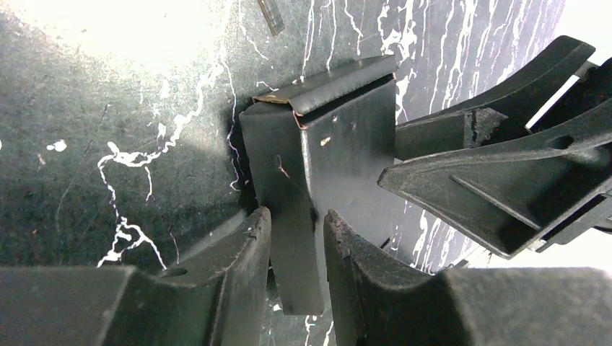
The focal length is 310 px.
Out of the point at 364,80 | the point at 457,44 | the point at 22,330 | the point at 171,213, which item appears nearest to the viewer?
the point at 22,330

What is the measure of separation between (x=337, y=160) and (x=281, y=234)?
45 millimetres

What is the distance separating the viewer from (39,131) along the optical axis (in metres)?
0.092

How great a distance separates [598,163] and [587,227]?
0.038m

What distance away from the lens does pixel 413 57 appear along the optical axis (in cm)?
22.8

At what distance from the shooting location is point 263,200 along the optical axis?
0.480 ft

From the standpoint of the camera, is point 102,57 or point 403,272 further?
point 102,57

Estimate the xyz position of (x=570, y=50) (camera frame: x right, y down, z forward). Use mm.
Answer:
(143, -67, 163)

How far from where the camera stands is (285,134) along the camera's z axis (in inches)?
4.99

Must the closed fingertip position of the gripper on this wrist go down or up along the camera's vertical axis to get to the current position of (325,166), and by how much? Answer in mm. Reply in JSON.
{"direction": "up", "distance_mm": 22}

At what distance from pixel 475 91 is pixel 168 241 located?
0.342 meters

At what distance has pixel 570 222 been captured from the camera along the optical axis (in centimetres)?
15.3

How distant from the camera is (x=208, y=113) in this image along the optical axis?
5.05 inches

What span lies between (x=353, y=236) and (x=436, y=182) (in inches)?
3.17

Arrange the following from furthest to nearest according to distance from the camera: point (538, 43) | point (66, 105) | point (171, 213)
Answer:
point (538, 43), point (171, 213), point (66, 105)

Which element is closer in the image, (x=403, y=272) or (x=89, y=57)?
(x=403, y=272)

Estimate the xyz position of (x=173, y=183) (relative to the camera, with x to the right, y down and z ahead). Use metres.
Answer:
(-0.051, 0.003, 0.126)

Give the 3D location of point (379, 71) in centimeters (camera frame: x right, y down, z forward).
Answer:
(4.2, -5.5, 16.5)

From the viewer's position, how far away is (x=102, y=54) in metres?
0.097

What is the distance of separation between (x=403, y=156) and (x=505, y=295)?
0.596 ft

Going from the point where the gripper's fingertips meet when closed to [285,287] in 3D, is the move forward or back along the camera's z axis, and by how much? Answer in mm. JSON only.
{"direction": "forward", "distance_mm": 22}

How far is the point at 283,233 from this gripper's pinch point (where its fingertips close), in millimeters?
12

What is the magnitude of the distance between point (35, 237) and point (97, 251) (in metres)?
0.019

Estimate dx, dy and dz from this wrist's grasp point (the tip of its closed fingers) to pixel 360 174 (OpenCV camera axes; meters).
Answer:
(0.035, -0.019, 0.020)

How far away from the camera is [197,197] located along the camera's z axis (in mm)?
136

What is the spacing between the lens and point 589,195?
0.448 feet

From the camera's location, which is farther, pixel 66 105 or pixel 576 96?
pixel 576 96
